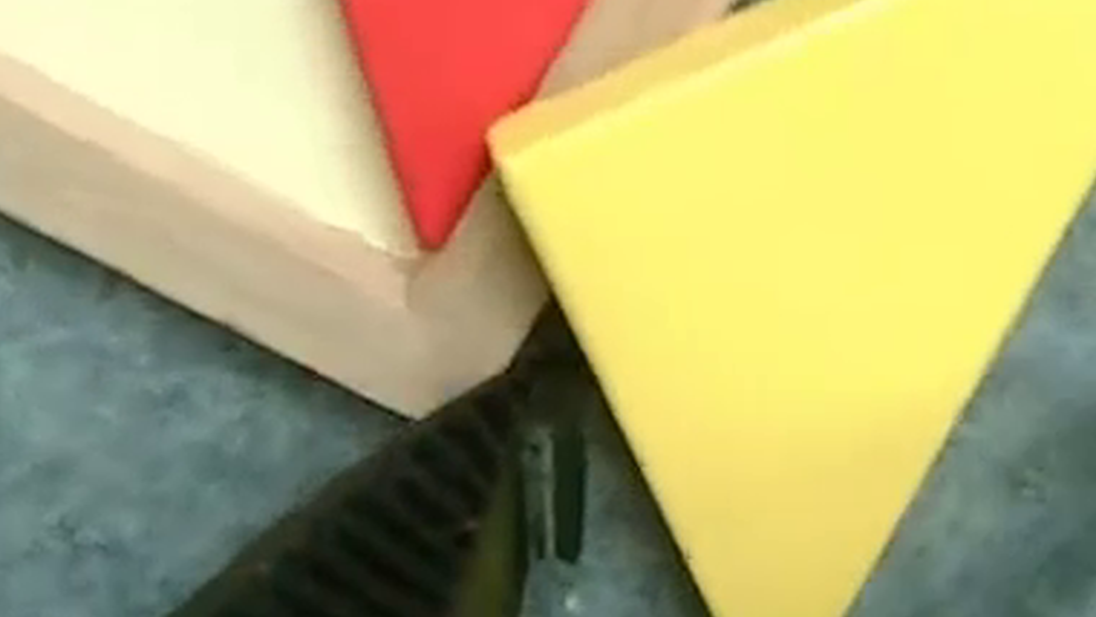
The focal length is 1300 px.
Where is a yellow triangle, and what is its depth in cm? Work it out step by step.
Pixel: (797, 217)
Edges: (653, 55), (1037, 274)
Size in pixels = √((1037 − 653)² + (274 − 55)²) = 442 px
True size ≈ 3.8 cm
Depth = focal length × true size ÷ size in pixels = 1300 × 3.8 ÷ 442 = 11.2 cm
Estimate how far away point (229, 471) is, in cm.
12.4
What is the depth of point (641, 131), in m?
0.099
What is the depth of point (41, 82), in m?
0.111
